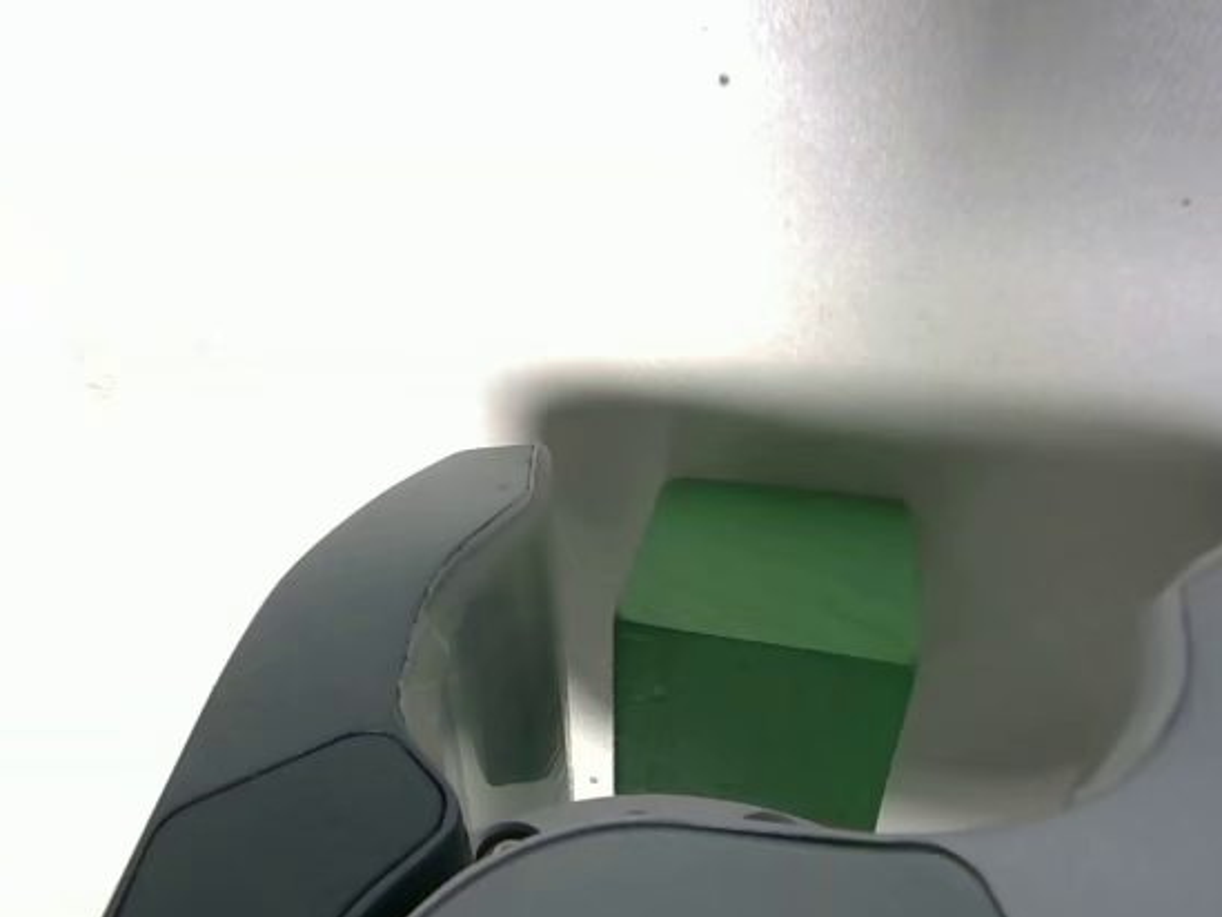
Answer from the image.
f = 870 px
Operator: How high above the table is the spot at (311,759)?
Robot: About 8.6 centimeters.
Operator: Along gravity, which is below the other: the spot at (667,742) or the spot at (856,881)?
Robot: The spot at (667,742).
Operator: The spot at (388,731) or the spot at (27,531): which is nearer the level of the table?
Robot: The spot at (27,531).
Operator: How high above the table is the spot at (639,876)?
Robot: About 9.3 centimeters.
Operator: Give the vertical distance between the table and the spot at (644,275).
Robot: About 0.0 centimeters.
